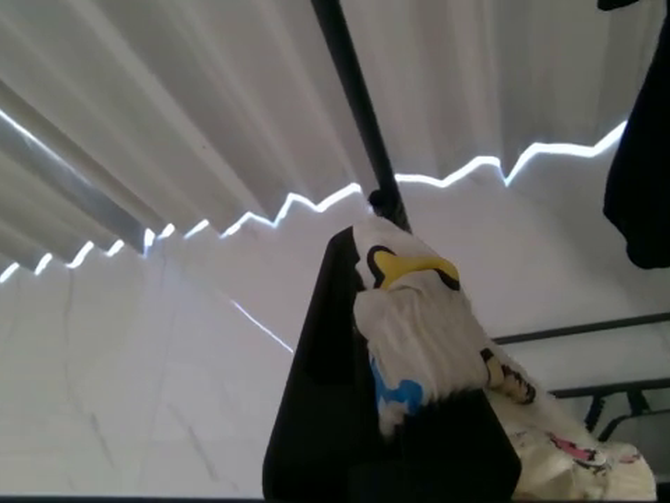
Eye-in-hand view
depth from camera for the spot at pixel (x=48, y=73)
Tell me briefly.

The spot at pixel (x=48, y=73) sits about 41.8 inches away.

The spot at pixel (x=17, y=119) — depth? Tell me briefly.

I'd say 46.9 inches.

Camera distance of the spot at pixel (x=176, y=463)? Tell me briefly.

That's 48.3 inches.

Need to know the nearer one: the spot at pixel (x=489, y=150) or the spot at pixel (x=264, y=56). Tell me briefly.

The spot at pixel (x=264, y=56) is closest.

